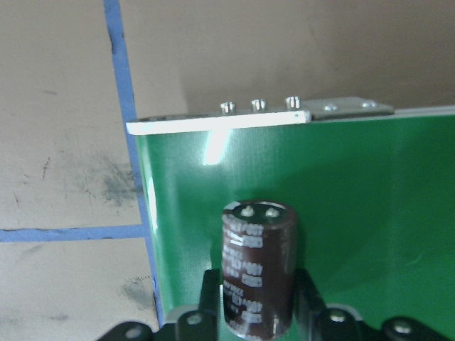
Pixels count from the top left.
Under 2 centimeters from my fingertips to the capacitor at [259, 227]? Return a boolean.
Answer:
False
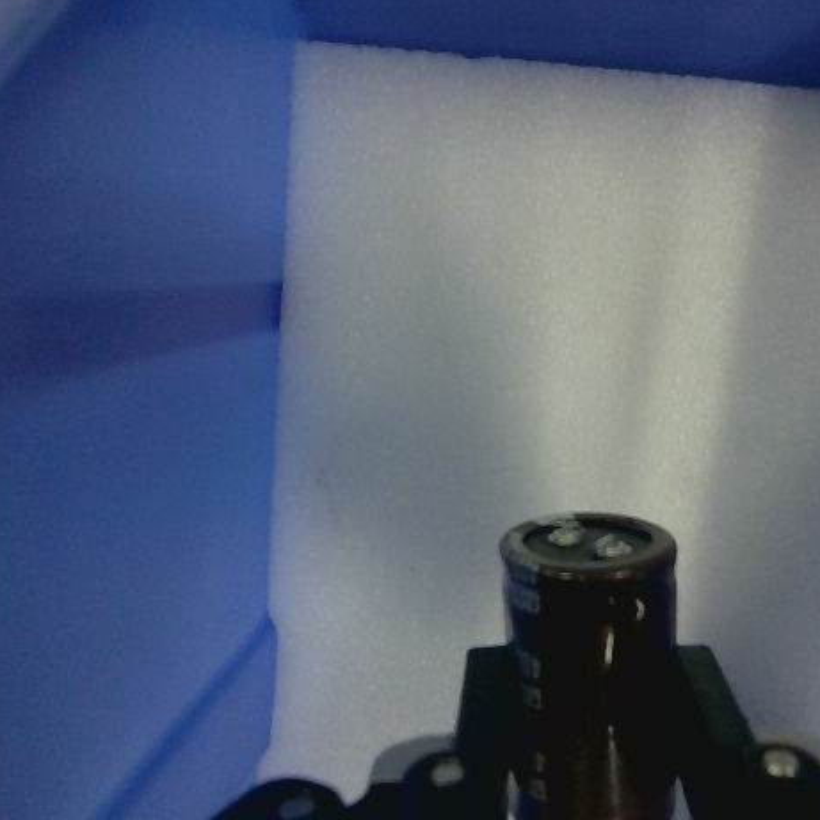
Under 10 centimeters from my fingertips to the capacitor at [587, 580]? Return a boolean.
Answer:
True
